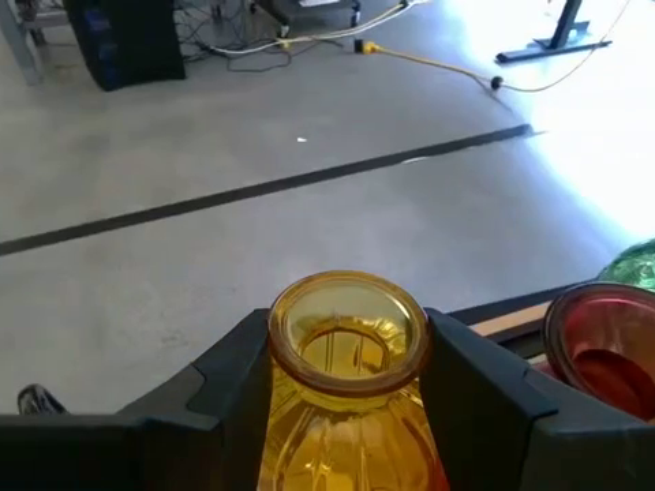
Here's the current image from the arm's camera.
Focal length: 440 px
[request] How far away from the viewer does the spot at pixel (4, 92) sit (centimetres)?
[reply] 217.9
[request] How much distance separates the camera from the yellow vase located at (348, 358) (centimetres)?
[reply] 10.3
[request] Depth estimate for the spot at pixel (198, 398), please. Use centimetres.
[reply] 6.1
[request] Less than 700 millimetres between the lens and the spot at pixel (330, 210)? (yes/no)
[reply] No.
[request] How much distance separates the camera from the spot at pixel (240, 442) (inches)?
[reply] 2.6
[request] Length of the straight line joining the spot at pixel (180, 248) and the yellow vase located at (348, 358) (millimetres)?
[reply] 1440
